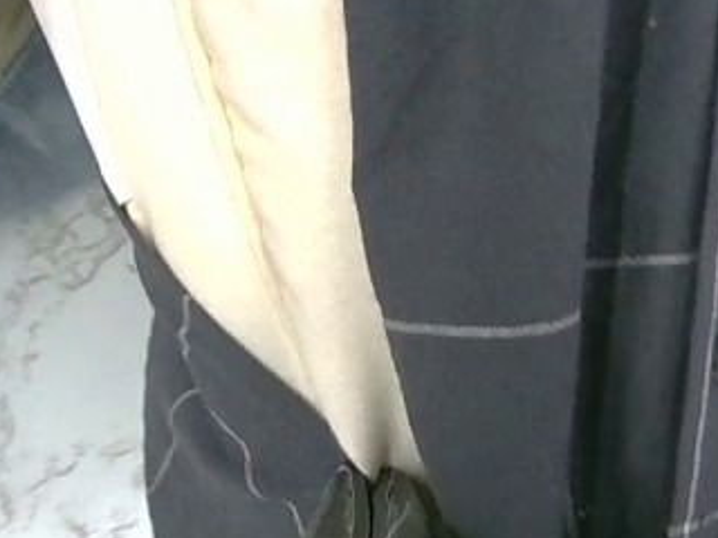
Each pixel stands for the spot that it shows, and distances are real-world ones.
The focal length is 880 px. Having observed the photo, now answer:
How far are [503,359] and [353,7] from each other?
0.05 meters

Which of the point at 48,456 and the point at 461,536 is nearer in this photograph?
the point at 461,536

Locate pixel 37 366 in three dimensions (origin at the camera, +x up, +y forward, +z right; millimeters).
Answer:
(-40, 360, -132)

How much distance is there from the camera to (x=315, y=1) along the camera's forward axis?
0.13 m

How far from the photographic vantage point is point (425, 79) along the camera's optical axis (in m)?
0.12

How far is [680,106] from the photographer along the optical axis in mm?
137

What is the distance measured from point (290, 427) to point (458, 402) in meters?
0.04

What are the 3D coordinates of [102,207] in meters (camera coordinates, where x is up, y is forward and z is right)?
(0.025, 0.379, -0.108)

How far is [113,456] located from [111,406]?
20mm

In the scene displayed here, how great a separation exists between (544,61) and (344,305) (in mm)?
46

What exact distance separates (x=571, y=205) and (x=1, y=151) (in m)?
0.22

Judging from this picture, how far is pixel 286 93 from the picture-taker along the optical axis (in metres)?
0.13

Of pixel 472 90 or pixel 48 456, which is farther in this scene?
pixel 48 456

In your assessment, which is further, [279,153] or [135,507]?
[135,507]

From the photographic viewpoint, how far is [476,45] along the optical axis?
0.12 metres

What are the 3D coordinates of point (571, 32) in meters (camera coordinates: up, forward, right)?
(0.030, 0.116, 0.027)

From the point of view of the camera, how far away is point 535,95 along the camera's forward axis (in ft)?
0.38

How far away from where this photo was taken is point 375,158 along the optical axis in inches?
4.89

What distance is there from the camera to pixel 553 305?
11.7cm

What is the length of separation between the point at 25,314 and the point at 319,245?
268 mm

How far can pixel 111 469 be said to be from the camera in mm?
342
